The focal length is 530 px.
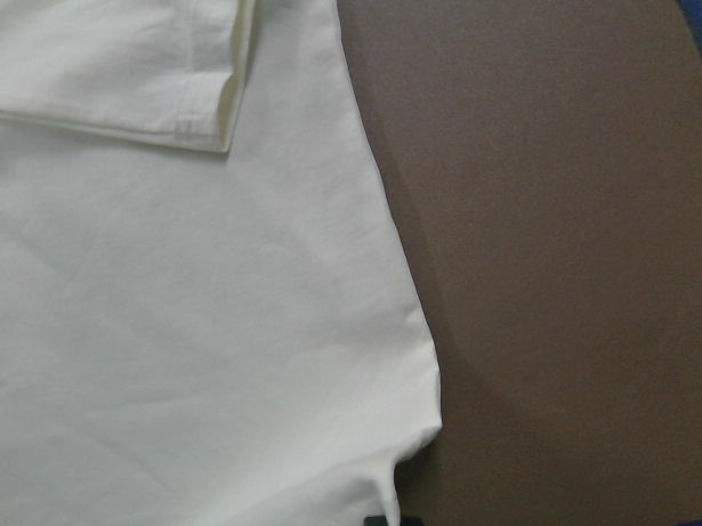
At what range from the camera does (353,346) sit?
215mm

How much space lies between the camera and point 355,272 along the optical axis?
0.22 meters

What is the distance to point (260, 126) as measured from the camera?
225 millimetres

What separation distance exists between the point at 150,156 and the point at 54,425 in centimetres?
12.4

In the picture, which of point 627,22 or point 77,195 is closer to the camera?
point 627,22

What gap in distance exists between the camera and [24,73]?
236mm

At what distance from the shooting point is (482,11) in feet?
0.71

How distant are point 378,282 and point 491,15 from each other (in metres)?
0.12

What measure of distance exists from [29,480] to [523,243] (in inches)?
9.19

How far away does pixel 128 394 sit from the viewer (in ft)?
0.74

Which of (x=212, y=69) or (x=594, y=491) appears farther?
(x=212, y=69)

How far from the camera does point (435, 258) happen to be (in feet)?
0.70

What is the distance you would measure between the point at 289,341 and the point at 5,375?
0.424 ft

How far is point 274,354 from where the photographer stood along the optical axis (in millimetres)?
219

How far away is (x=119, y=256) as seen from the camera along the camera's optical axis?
0.23 metres

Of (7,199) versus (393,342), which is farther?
(7,199)

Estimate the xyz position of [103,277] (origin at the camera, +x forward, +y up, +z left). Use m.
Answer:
(0.229, -0.006, 0.108)

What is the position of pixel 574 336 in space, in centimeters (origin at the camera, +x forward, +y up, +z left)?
(20.7, -2.9, -8.8)

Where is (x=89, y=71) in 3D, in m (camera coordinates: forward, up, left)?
(0.231, 0.084, 0.115)

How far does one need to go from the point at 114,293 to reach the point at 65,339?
30 millimetres
